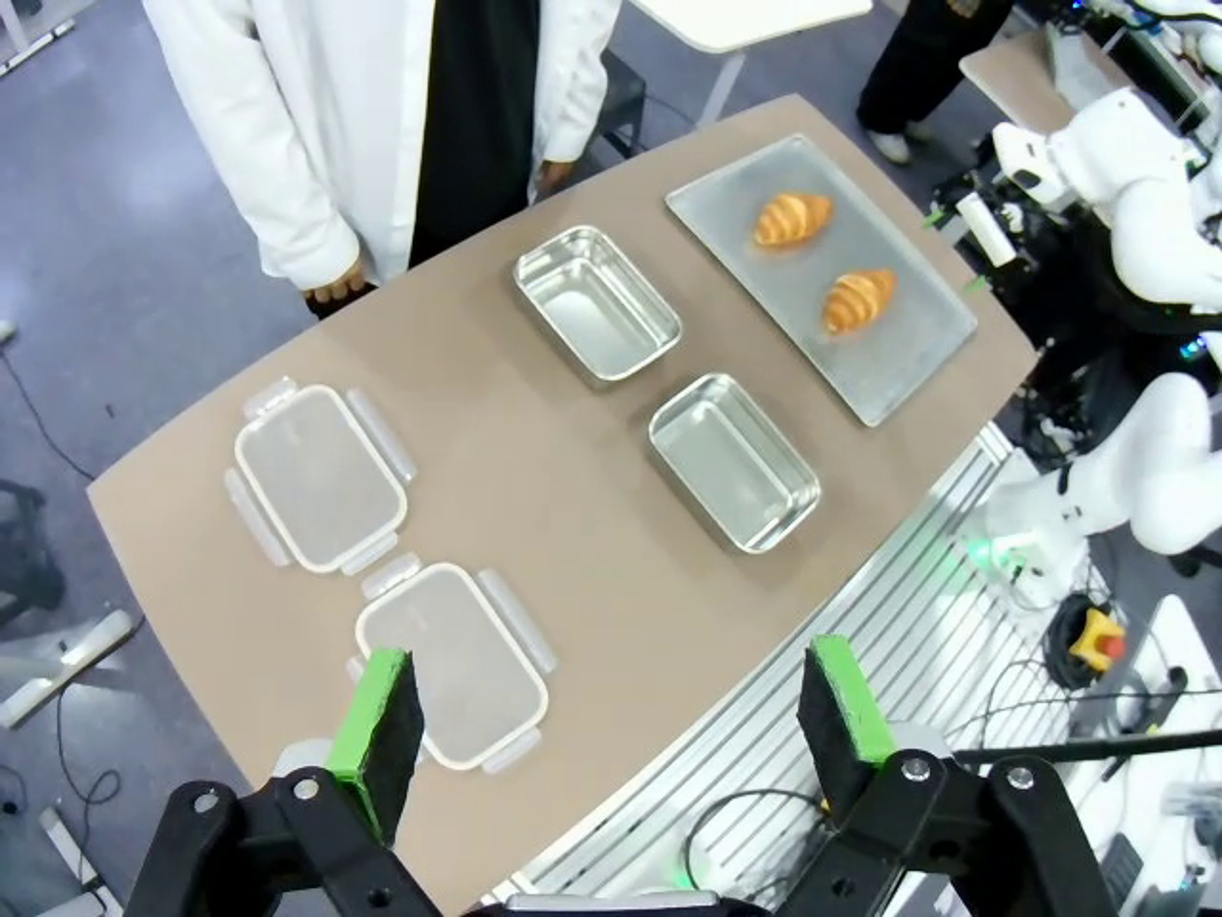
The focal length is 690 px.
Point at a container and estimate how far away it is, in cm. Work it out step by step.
Location: (587, 295)
Edge pixels: (544, 243), (646, 365)
Size in the image = sqrt((646 - 544)**2 + (365 - 243)**2) = 159 px
Actual size ~ 18.5 cm
Depth = focal length * actual size / size in the image = 690 * 18.5 / 159 = 80.3 cm
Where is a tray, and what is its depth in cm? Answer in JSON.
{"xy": [875, 363], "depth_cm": 87.1}
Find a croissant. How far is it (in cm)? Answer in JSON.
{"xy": [791, 218], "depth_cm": 86.8}
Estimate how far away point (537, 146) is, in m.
0.881
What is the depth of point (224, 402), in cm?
68.3
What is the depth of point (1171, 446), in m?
0.622
